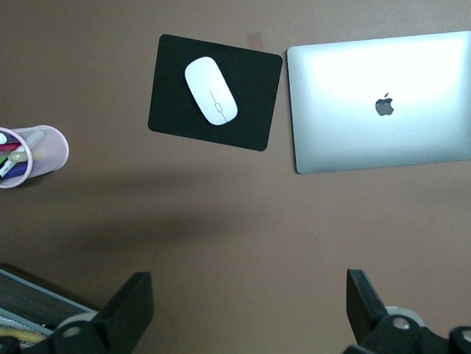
Operator: which way to nudge the arm for the silver-grey laptop near <384, 102>, left or right
Robot: right
Operator: Please estimate how far the silver-grey laptop near <384, 102> lies ahead of the gripper tips along its pointing axis.
Robot: 389 mm
